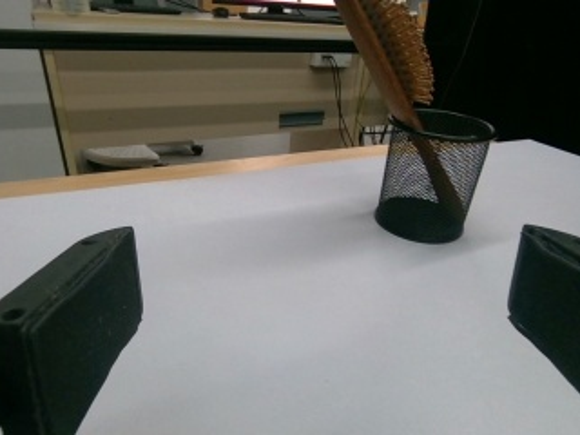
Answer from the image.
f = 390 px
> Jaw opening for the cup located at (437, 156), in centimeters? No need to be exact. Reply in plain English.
The true width of the cup located at (437, 156) is 8 centimeters.
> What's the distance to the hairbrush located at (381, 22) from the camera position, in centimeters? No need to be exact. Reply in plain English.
The camera is separated from the hairbrush located at (381, 22) by 28 centimeters.
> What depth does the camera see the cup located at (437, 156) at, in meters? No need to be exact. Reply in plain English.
The cup located at (437, 156) is at a depth of 0.31 meters.
